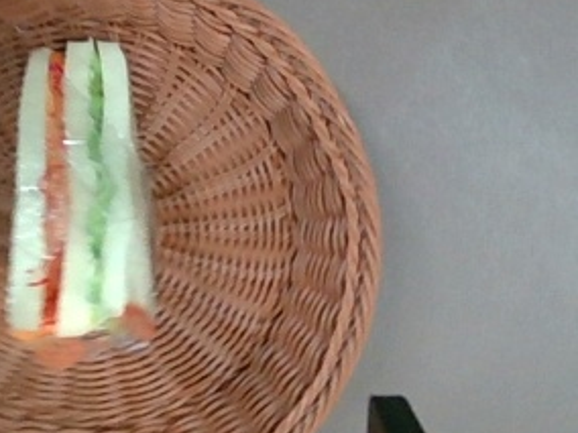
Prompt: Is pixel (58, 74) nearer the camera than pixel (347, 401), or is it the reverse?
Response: Pixel (58, 74)

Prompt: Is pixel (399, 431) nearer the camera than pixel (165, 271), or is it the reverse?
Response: Pixel (399, 431)

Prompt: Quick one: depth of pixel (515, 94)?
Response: 41.8 cm

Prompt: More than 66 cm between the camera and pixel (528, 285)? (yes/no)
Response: No

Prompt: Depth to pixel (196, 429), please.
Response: 43.2 cm

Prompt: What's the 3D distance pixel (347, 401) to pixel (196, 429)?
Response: 8.5 cm

